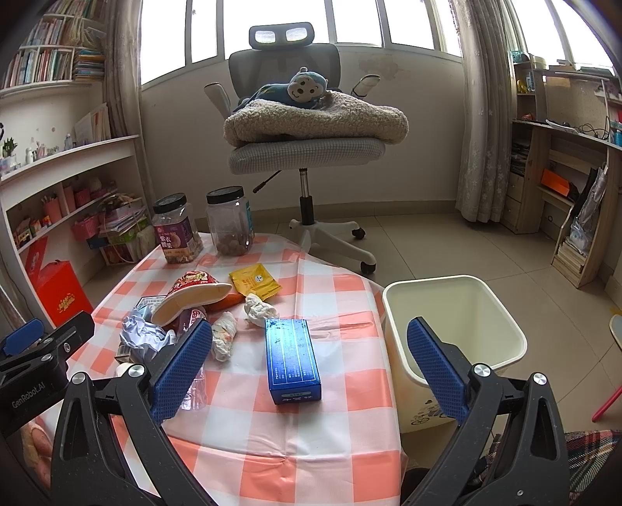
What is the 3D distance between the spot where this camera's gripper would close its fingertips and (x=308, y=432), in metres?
0.17

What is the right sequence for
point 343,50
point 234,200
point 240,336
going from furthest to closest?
point 343,50 > point 234,200 > point 240,336

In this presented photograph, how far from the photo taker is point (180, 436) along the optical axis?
7.44 inches

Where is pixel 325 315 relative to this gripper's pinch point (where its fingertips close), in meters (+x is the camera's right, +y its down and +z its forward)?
(0.023, 0.061, 0.243)

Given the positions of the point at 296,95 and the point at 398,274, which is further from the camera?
the point at 398,274

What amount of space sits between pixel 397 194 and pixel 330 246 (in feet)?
2.42

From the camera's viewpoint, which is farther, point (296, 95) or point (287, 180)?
point (287, 180)

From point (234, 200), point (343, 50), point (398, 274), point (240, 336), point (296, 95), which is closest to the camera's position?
point (240, 336)

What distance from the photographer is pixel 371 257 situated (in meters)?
0.86

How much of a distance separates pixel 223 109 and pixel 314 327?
845 millimetres

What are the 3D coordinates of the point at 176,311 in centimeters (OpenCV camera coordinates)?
(-20.6, 8.7, 31.8)

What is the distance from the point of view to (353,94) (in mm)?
791

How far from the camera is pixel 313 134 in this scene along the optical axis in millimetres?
593

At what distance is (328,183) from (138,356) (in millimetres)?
1299

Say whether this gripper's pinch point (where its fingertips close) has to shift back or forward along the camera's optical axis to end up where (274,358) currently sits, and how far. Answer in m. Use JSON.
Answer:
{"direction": "forward", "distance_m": 0.127}

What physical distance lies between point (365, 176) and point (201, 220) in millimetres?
1061

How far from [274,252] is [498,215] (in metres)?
1.38

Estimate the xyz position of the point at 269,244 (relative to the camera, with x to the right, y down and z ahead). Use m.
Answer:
(-0.107, -0.027, 0.617)

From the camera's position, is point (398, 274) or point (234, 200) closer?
point (234, 200)

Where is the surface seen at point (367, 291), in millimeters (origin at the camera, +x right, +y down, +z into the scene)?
(100, 66, 418)

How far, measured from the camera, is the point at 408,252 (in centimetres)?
102.4

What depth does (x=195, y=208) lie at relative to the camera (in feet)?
4.55

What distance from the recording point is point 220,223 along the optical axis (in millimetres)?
532

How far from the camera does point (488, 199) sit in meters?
1.08

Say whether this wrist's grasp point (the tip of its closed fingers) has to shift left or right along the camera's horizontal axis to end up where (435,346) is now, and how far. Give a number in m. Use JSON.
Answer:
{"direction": "right", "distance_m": 0.049}

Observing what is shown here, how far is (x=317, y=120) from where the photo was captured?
56.8cm

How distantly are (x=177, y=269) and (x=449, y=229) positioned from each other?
132.1 centimetres
